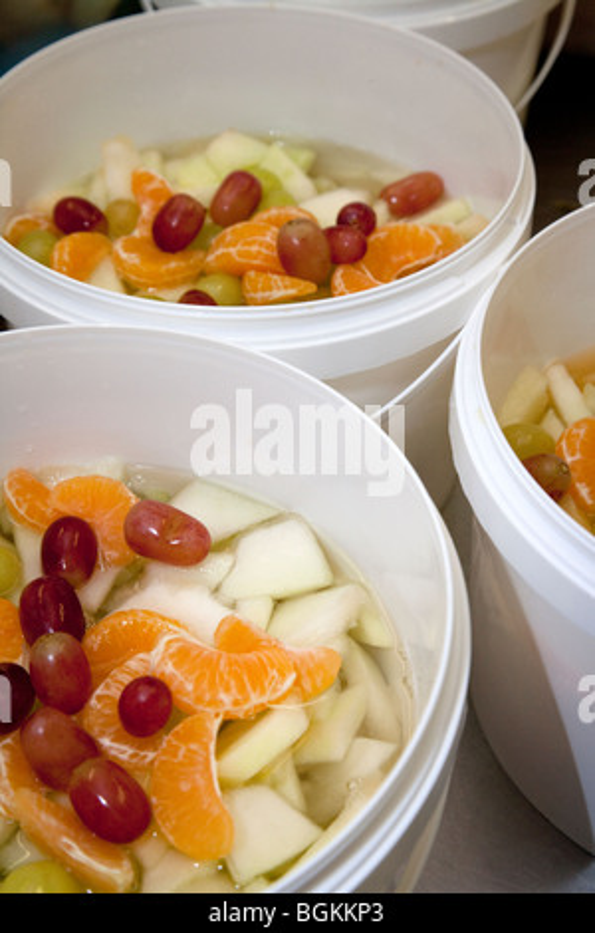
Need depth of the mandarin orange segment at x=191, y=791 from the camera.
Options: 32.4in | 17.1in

17.1in

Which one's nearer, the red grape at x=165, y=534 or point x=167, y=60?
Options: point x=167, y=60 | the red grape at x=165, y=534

the red grape at x=165, y=534

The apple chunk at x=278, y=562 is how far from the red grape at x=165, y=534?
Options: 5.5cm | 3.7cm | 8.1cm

3.7cm

